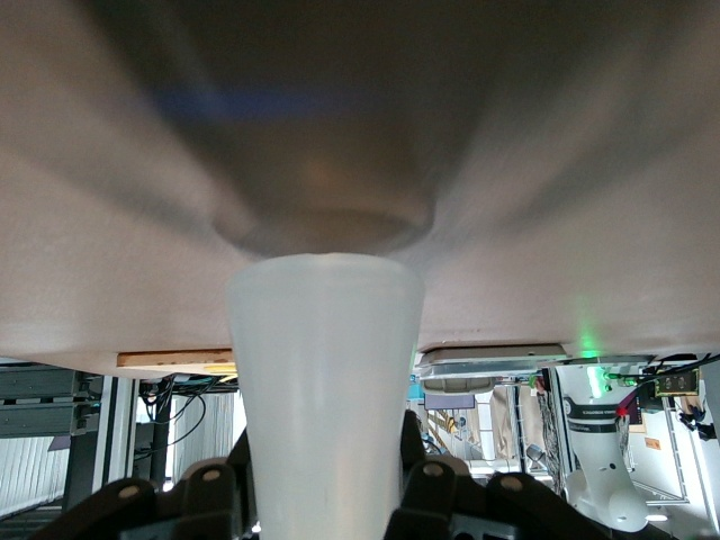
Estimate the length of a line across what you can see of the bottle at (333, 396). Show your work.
Real size ≈ 4.9 cm
Edge pixels: (243, 396), (405, 396)
Size in the image = 405 - 243 = 162 px
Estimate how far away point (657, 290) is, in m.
0.266
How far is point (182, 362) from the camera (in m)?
0.513
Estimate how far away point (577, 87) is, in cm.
7.6
